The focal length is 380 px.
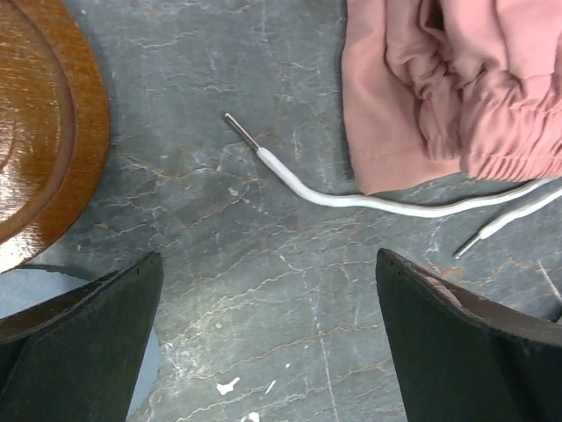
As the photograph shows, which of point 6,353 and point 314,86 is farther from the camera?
point 314,86

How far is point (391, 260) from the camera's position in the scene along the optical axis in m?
0.131

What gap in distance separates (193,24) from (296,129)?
57 millimetres

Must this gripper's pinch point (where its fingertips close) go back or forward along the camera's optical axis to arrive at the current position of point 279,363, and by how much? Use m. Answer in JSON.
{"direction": "forward", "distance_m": 0.035}

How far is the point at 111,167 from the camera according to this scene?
0.450ft

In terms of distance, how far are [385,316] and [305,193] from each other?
0.197 ft

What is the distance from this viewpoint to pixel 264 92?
15.4 centimetres

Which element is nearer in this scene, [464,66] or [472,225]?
[464,66]

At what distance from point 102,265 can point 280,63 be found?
0.106 metres

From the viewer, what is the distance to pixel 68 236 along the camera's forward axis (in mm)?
136

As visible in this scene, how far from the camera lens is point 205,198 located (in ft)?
0.503

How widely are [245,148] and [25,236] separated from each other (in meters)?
0.085

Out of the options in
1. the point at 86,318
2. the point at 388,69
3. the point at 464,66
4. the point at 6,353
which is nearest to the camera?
the point at 6,353

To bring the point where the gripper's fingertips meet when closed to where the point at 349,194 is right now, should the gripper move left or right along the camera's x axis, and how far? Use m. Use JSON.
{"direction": "right", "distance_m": 0.039}

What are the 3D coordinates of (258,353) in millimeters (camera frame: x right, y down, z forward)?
(-11, 67, 178)

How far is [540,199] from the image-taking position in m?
0.219

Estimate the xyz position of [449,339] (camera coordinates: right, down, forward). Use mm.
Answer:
(39, 30, 90)

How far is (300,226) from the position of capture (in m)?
0.173

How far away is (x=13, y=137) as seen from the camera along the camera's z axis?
116 millimetres

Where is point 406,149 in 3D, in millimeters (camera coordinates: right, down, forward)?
(55, -27, 169)

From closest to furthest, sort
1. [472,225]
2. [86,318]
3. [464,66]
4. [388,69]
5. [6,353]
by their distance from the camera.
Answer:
[6,353] < [86,318] < [464,66] < [388,69] < [472,225]

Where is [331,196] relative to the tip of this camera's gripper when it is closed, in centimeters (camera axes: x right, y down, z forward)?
(2.9, -2.6, 2.3)

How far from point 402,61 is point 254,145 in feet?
0.228

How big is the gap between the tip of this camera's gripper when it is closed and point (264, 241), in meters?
0.019

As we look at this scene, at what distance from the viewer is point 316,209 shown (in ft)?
0.573

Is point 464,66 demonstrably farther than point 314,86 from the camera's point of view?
No

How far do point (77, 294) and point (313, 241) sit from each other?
0.105m
